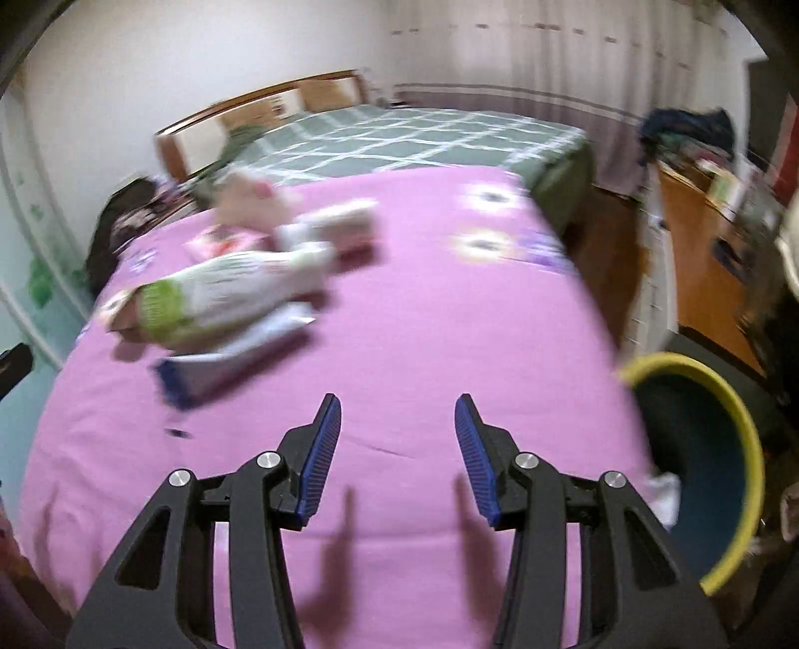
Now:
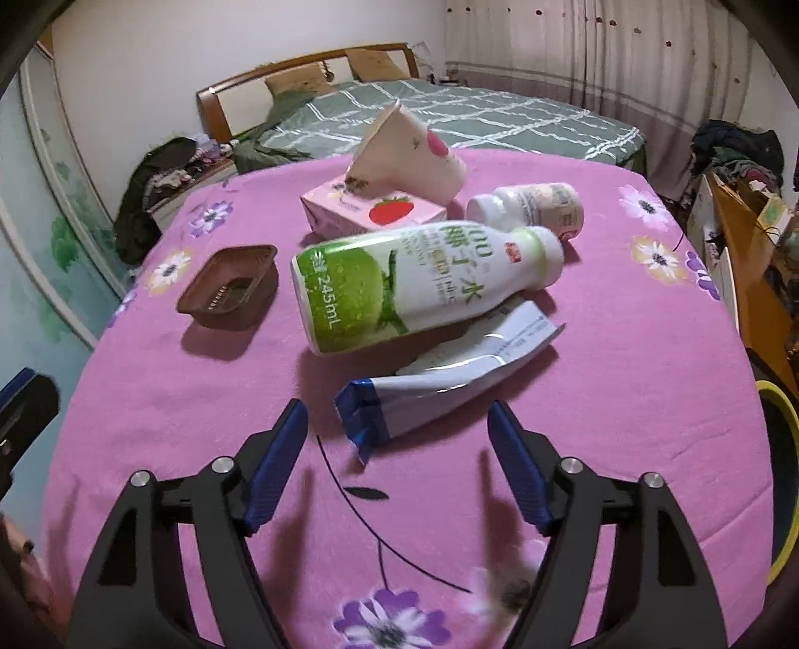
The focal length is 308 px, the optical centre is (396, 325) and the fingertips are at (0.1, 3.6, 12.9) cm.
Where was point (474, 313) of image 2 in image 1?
[243, 314]
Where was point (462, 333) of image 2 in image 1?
[246, 327]
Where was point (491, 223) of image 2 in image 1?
[287, 246]
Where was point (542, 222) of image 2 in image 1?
[326, 237]
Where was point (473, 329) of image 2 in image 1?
[253, 324]
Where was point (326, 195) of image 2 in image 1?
[199, 241]
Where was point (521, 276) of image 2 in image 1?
[283, 283]
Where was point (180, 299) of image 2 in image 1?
[112, 324]
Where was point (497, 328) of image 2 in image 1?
[263, 323]
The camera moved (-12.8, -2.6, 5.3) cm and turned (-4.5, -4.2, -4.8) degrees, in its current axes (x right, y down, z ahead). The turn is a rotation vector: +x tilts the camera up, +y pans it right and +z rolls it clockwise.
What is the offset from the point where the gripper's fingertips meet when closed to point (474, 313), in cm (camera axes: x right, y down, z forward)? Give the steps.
Match in image 1: (243, 314)
Lens distortion: too large to triangulate
Depth by eye ≈ 14.4 cm
Right of the camera = (x − centre x) × depth / focal length = (474 − 396) × 14.4 / 308 = 3.6 cm
Down from the camera = (y − centre y) × depth / focal length = (313 − 325) × 14.4 / 308 = -0.6 cm
Offset = (right, down, depth) − fingertips = (3.6, -0.6, 14.4) − (0.1, 3.6, 12.9) = (3.5, -4.2, 1.5) cm
Between the fingers? no
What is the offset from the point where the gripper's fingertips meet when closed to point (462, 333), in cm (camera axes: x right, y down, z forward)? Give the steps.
Match in image 1: (246, 327)
Lens distortion: too large to triangulate
Depth by eye ≈ 16.4 cm
Right of the camera = (x − centre x) × depth / focal length = (462 − 396) × 16.4 / 308 = 3.5 cm
Down from the camera = (y − centre y) × depth / focal length = (333 − 325) × 16.4 / 308 = 0.4 cm
Offset = (right, down, depth) − fingertips = (3.5, 0.4, 16.4) − (0.1, 3.6, 12.9) = (3.4, -3.2, 3.5) cm
Between the fingers? no
